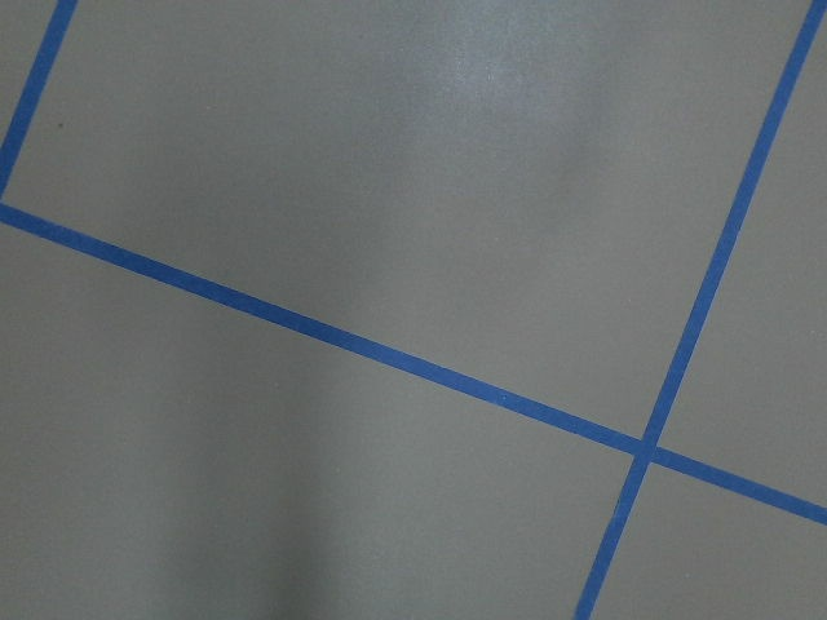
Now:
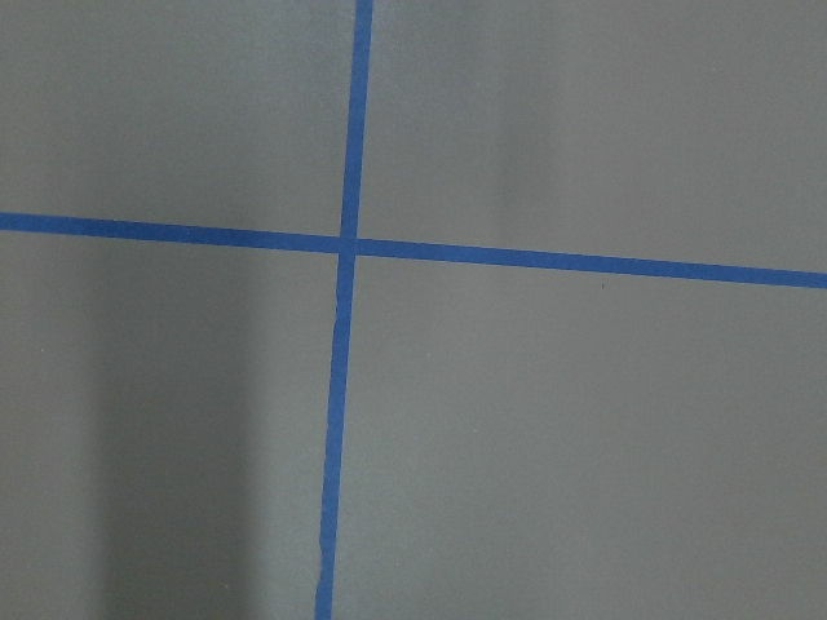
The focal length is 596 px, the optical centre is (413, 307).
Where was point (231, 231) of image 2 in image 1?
[542, 406]
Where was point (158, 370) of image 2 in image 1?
[433, 517]
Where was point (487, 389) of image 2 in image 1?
out of view
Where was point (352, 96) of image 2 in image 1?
[693, 310]
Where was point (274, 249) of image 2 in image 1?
[576, 434]
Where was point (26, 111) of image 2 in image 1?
[392, 241]
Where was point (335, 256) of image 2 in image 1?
[632, 457]
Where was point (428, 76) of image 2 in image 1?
[768, 311]
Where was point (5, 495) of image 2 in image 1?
[255, 595]
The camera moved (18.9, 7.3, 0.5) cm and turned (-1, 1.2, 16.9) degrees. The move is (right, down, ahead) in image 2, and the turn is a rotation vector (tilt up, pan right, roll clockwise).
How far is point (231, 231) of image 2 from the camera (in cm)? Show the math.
In image 1: (542, 406)
Lens distortion: small
Corrected for the turn = (542, 406) rotated by (1, -1.2, -16.9) degrees = (550, 355)
Disparity in x = 550 - 231 = 319 px
Pixels from centre = 550 - 413 = 137 px
Depth = (focal length × move right - pixels from centre × move ahead) / disparity = (596 × 18.9 - 137 × 0.5) / 319 = (11264.4 - 68.5) / 319 = 11195.9 / 319 = 35.1 cm
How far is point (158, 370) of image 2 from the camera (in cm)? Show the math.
In image 1: (433, 517)
Lens distortion: small
Corrected for the turn = (433, 517) rotated by (1, -1.2, -16.9) degrees = (479, 492)
Disparity in x = 479 - 158 = 321 px
Pixels from centre = 479 - 413 = 66 px
Depth = (focal length × move right - pixels from centre × move ahead) / disparity = (596 × 18.9 - 66 × 0.5) / 321 = (11264.4 - 33) / 321 = 11231.4 / 321 = 35.0 cm
